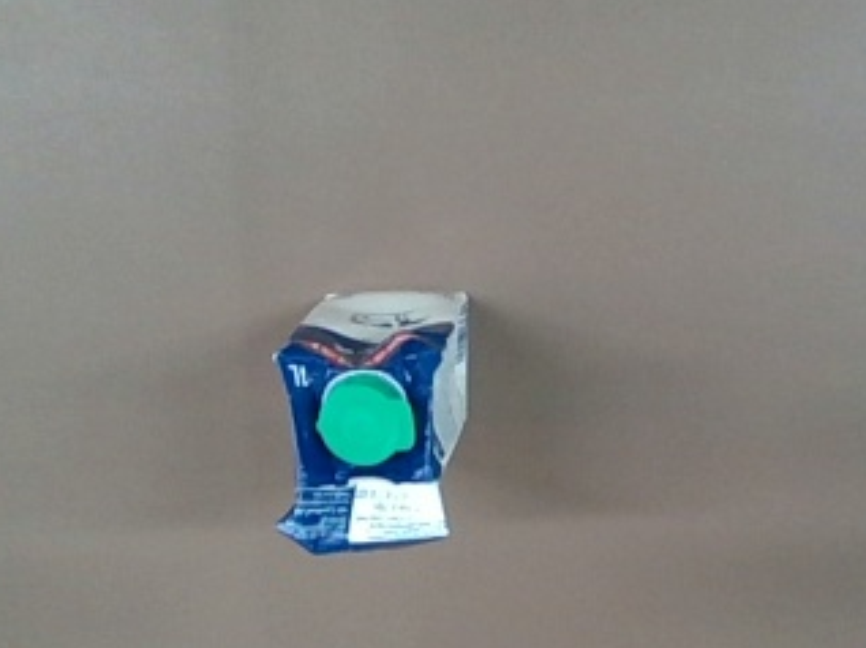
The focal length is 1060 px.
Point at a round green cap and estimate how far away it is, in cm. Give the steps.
Position in the image: (363, 412)
Edge pixels: (322, 438), (407, 396)
Span in pixels = √((407 − 322)² + (438 − 396)²) = 95 px
Physical span ≈ 3.5 cm
Distance = focal length × physical span / span in pixels = 1060 × 3.5 / 95 = 39.1 cm
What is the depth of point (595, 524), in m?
0.59
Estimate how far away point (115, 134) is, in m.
0.54
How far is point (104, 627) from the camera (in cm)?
59.8
